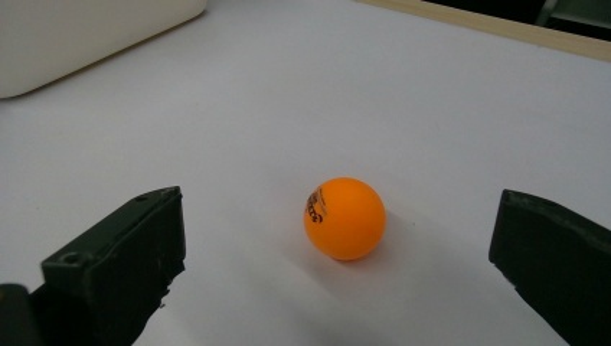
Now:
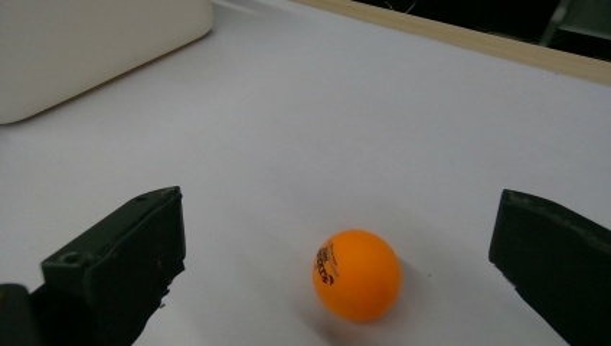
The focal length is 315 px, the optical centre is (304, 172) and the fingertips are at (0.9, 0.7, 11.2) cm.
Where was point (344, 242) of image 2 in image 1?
[332, 187]
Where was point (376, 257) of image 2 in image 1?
[364, 200]
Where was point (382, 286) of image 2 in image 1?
[368, 225]
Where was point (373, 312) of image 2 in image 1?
[360, 248]
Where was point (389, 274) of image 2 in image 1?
[376, 216]
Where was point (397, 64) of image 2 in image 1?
[385, 40]
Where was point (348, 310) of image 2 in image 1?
[335, 245]
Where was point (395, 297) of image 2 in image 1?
[381, 236]
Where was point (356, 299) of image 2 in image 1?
[343, 235]
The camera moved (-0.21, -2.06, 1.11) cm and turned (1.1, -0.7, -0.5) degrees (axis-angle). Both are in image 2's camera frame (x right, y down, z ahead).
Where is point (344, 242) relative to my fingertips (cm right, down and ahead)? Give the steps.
In image 1: (332, 187)
Lens distortion: small
With the camera's turn undone = (332, 187) rotated by (-1.1, 0.7, 0.5) degrees = (336, 193)
Shift in y = 193 - 242 = -49 px
Pixels from centre = 193 - 172 = 21 px
Depth = (focal length * move down - pixels from centre * move ahead) / shift = (315 * (-2.06) - 21 * 1.11) / (-49) = (-648.9 - 23.31) / (-49) = -672.21 / (-49) = 13.7 cm
Right of the camera = (x - centre x) * depth / focal length = (344 - 304) * 13.7 / 315 = 1.7 cm
Down from the camera = (y - centre y) * depth / focal length = (242 - 172) * 13.7 / 315 = 3.0 cm
From the fingertips = (right, down, depth) - fingertips = (1.7, 3.0, 13.7) - (0.9, 0.7, 11.2) = (0.8, 2.3, 2.5) cm
Between the fingers? no
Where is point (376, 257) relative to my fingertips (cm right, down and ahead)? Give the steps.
In image 1: (364, 200)
Lens distortion: small
With the camera's turn undone = (364, 200) rotated by (-1.1, 0.7, 0.5) degrees = (368, 207)
Shift in y = 207 - 257 = -50 px
Pixels from centre = 207 - 172 = 35 px
Depth = (focal length * move down - pixels from centre * move ahead) / shift = (315 * (-2.06) - 35 * 1.11) / (-50) = (-648.9 - 38.85) / (-50) = -687.75 / (-50) = 13.8 cm
Right of the camera = (x - centre x) * depth / focal length = (376 - 304) * 13.8 / 315 = 3.2 cm
Down from the camera = (y - centre y) * depth / focal length = (257 - 172) * 13.8 / 315 = 3.7 cm
From the fingertips = (right, down, depth) - fingertips = (3.2, 3.7, 13.8) - (0.9, 0.7, 11.2) = (2.3, 3.0, 2.6) cm
Between the fingers? no
